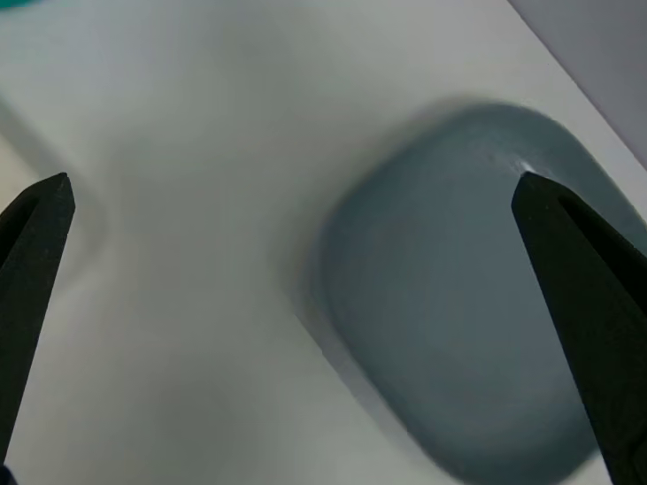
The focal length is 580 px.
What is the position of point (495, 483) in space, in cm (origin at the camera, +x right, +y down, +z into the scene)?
(6.7, 9.7, 24.6)

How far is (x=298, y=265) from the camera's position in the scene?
240 mm

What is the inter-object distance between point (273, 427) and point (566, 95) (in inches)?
8.26

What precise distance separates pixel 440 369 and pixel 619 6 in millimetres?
171

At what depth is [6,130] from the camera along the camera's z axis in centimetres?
21.2

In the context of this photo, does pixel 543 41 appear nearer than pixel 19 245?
No

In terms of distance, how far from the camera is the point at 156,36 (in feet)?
0.783

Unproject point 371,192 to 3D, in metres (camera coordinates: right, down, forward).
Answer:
(0.020, -0.022, 0.253)

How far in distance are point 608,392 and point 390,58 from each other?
0.209m

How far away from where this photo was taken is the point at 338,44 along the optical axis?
264 millimetres

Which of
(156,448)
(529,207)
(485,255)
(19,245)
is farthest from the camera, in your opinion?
(485,255)

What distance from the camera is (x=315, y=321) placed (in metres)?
0.238

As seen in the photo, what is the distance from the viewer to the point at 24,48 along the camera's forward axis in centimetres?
21.9

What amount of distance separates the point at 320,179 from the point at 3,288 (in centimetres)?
17.9

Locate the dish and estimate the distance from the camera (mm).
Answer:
(449,300), 253 mm

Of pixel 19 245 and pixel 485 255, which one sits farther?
pixel 485 255

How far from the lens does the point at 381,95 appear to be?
0.266m

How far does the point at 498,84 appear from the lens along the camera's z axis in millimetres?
285
